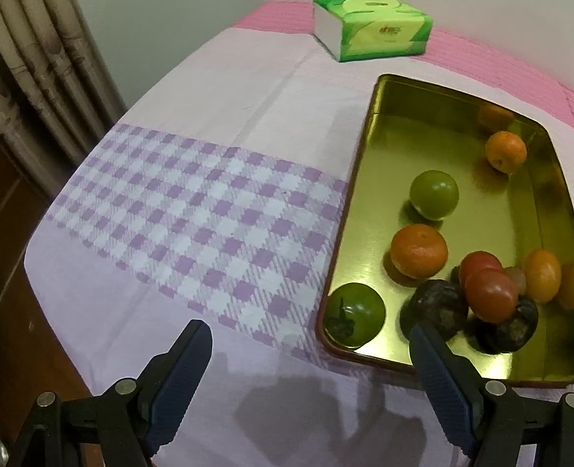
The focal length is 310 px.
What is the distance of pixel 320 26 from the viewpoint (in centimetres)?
34.2

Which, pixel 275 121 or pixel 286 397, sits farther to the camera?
pixel 275 121

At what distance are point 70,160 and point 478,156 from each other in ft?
3.719

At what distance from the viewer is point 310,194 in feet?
0.761

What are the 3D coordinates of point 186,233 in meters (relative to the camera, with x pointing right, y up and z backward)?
(-0.077, 0.001, -0.225)

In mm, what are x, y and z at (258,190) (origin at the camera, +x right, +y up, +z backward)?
(-22, 34, -238)

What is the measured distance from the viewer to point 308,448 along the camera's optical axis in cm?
14.8

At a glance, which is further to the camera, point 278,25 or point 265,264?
point 278,25

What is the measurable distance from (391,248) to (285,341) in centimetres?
8.9

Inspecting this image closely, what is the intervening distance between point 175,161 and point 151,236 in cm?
7.7

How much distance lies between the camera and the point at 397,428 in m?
0.148

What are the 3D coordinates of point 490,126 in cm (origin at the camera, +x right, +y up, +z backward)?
(19.4, 10.5, -23.4)

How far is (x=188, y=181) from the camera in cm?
25.0

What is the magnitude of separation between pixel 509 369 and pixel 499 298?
7.1 centimetres

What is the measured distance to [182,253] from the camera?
8.54 inches

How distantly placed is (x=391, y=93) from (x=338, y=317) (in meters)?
0.209

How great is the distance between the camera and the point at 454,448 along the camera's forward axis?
13.5 centimetres

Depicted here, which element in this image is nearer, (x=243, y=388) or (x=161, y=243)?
(x=243, y=388)

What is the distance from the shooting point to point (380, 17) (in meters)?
0.284

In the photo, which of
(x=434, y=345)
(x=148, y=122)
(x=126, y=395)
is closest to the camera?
(x=126, y=395)

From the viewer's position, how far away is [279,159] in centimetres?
25.2

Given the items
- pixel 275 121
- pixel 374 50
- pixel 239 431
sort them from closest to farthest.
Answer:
pixel 239 431 < pixel 275 121 < pixel 374 50

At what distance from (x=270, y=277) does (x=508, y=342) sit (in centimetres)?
16.5
